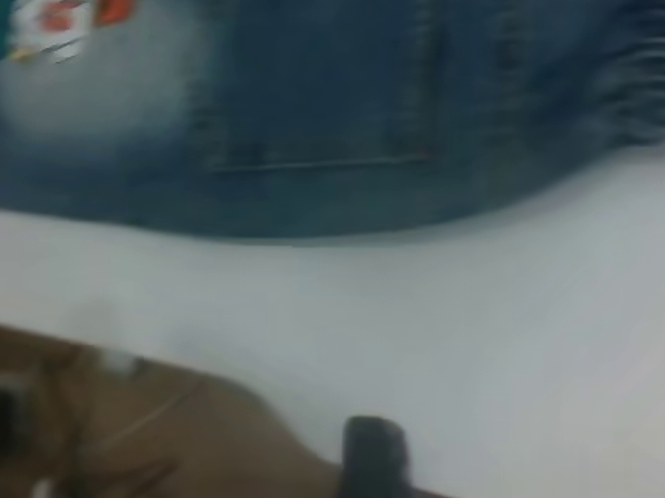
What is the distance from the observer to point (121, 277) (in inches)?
18.99

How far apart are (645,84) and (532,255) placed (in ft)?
0.273

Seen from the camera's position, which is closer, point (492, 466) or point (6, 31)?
point (492, 466)

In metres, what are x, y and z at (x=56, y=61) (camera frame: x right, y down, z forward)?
(-0.157, -0.107, 0.529)

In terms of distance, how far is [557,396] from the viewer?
1.275ft

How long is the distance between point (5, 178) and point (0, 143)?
0.90 inches

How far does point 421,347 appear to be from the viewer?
41.4 centimetres

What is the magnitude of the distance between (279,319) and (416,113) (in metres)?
0.115

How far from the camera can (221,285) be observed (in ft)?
1.505

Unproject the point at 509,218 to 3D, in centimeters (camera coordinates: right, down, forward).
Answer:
(7.6, -1.3, 41.1)

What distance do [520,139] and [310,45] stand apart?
4.69 inches

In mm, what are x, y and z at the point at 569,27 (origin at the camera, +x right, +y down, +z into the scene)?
(102, -96, 411)

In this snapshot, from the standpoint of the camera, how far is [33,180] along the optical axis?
0.518 meters

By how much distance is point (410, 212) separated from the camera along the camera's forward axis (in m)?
0.428

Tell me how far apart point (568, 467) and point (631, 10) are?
19.0 centimetres

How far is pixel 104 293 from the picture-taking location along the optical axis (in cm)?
48.4

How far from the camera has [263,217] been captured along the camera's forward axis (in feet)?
1.501

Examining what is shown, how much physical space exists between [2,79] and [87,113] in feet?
0.227

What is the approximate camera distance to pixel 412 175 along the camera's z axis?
43.0 cm

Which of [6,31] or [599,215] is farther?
[6,31]
